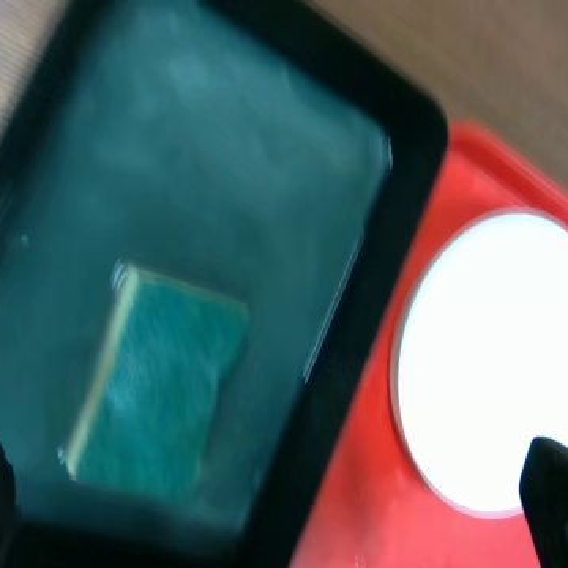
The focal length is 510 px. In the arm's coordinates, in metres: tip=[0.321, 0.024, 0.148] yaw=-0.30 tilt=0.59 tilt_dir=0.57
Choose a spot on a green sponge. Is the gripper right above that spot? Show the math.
Green sponge: at (177, 324)
Spot straight below the gripper: (141, 358)
Gap right in the image ≈ 0.015 m
Gap up in the image ≈ 0.014 m
Image right, in the arm's axes = (cos(yaw), sin(yaw)) = (cos(-0.30), sin(-0.30)) = (0.955, -0.296)
Image up, in the arm's axes = (-sin(yaw), cos(yaw)) = (0.296, 0.955)
Move = gap right * image right + gap up * image up = 0.015 * (0.955, -0.296) + 0.014 * (0.296, 0.955) = (0.018, 0.009) m
New position = tip + move = (0.321, 0.024) + (0.018, 0.009) = (0.339, 0.033) m
Distance to move = sqrt(0.018^2 + 0.009^2) = 0.02012 m
Lined up (within 0.02 m)? 0.02012 >= 0.02, so no
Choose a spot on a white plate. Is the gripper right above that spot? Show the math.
White plate: at (499, 365)
Spot straight below the gripper: (141, 358)
Gap right in the image ≈ 0.236 m
Gap up in the image ≈ -0.022 m
Image right, in the arm's axes = (cos(yaw), sin(yaw)) = (cos(-0.30), sin(-0.30)) = (0.955, -0.296)
Image up, in the arm's axes = (-sin(yaw), cos(yaw)) = (0.296, 0.955)
Move = gap right * image right + gap up * image up = 0.236 * (0.955, -0.296) + (-0.022) * (0.296, 0.955) = (0.219, -0.091) m
New position = tip + move = (0.321, 0.024) + (0.219, -0.091) = (0.540, -0.067) m
Distance to move = sqrt(0.219^2 + (-0.091)^2) = 0.237 m
Lined up (within 0.02 m)? 0.237 >= 0.02, so no
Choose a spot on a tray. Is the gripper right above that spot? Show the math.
Tray: at (131, 179)
Spot straight below the gripper: (141, 358)
Gap right in the image ≈ -0.001 m
Gap up in the image ≈ 0.079 m
Image right, in the arm's axes = (cos(yaw), sin(yaw)) = (cos(-0.30), sin(-0.30)) = (0.955, -0.296)
Image up, in the arm's axes = (-sin(yaw), cos(yaw)) = (0.296, 0.955)
Move = gap right * image right + gap up * image up = -0.001 * (0.955, -0.296) + 0.079 * (0.296, 0.955) = (0.022, 0.076) m
New position = tip + move = (0.321, 0.024) + (0.022, 0.076) = (0.343, 0.100) m
Distance to move = sqrt(0.022^2 + 0.076^2) = 0.079 m
Lined up (within 0.02 m)? 0.079 >= 0.02, so no
